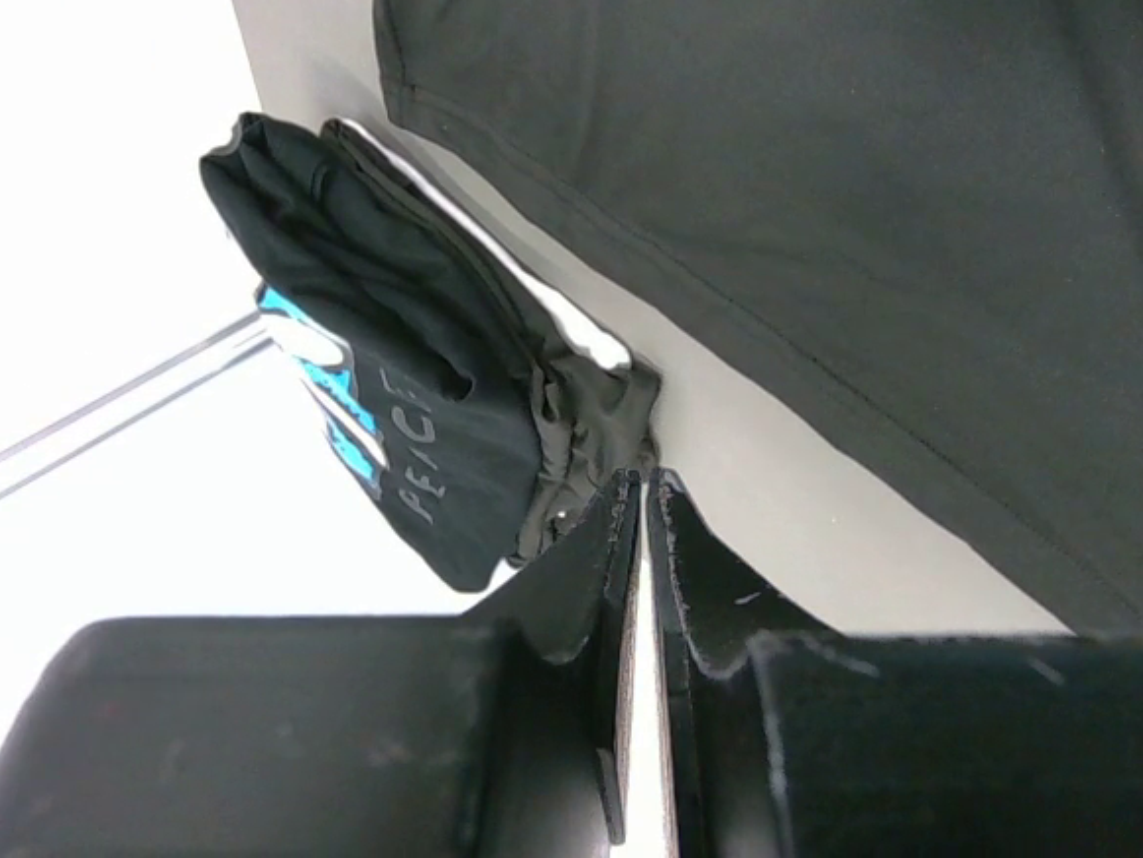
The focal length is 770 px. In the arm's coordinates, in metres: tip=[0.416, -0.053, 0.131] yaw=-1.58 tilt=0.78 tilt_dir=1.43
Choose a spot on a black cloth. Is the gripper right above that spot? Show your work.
Black cloth: pixel (927, 164)
Going straight down, the gripper lands at: (929, 254)
Gap right in the picture ≈ -0.007 m
Gap up in the picture ≈ 0.024 m
Picture right, in the arm's axes = (cos(yaw), sin(yaw)) = (cos(-1.58), sin(-1.58)) = (-0.009, -1.000)
Picture up, in the arm's axes = (-sin(yaw), cos(yaw)) = (1.000, -0.009)
Move = gap right · picture right + gap up · picture up = -0.007 · (-0.009, -1.000) + 0.024 · (1.000, -0.009) = (0.024, 0.007) m
Target = tip + move = (0.416, -0.053) + (0.024, 0.007) = (0.440, -0.046) m
Distance to move = √(0.024² + 0.007²) = 0.025 m
Lined up (within 0.02 m)? 0.025 ≥ 0.02, so no
